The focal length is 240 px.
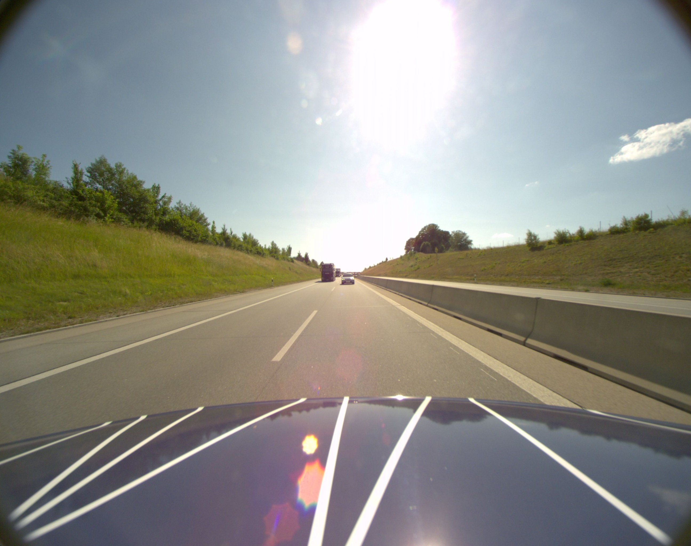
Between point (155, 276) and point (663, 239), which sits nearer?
point (155, 276)

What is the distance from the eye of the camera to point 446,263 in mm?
61763

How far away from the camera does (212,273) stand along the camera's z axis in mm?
24362

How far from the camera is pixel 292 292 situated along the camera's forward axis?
72.8 ft

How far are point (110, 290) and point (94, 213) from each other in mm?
11942

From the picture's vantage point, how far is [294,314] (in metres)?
9.99

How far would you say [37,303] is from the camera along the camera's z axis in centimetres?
917

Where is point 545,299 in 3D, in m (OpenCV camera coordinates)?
(11.44, 1.37, 14.01)

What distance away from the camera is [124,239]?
759 inches

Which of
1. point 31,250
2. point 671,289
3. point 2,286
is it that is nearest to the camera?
point 2,286

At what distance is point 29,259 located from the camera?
10.8m

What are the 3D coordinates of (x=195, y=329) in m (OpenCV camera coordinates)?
(-4.92, 1.75, 7.89)

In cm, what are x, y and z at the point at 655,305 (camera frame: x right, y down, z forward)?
(1375, 134, 1081)

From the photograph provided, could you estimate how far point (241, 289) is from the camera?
24.0m

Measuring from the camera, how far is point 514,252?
40.5m

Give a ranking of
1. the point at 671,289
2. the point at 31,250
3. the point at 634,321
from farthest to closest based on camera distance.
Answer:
1. the point at 671,289
2. the point at 31,250
3. the point at 634,321

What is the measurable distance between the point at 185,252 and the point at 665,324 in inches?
1186

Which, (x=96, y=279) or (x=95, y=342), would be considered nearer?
(x=95, y=342)

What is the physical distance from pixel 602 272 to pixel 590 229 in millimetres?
13956

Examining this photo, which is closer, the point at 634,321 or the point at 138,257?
the point at 634,321

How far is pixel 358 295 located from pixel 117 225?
923 inches

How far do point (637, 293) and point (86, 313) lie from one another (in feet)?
95.0

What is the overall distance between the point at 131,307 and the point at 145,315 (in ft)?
5.14
